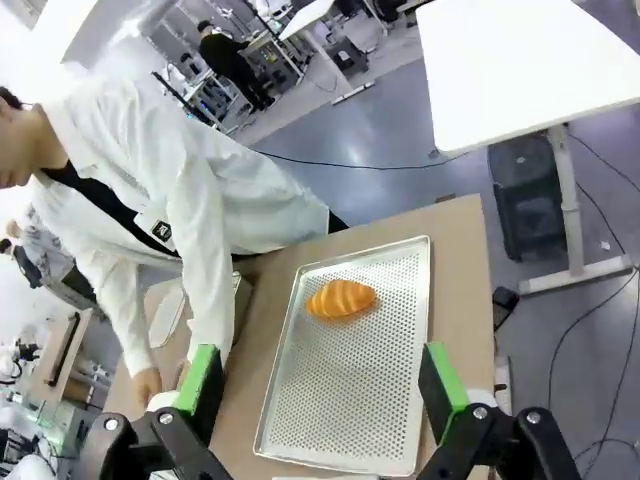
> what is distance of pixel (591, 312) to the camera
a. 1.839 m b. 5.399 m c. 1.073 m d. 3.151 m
c.
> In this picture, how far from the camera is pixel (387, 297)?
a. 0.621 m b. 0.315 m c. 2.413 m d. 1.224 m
a.
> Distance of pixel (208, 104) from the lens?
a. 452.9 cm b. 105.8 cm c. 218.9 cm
a.
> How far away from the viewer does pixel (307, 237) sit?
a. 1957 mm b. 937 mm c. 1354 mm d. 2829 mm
b.
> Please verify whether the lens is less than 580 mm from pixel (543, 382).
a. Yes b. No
b.
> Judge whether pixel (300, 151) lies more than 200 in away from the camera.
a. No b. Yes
a.
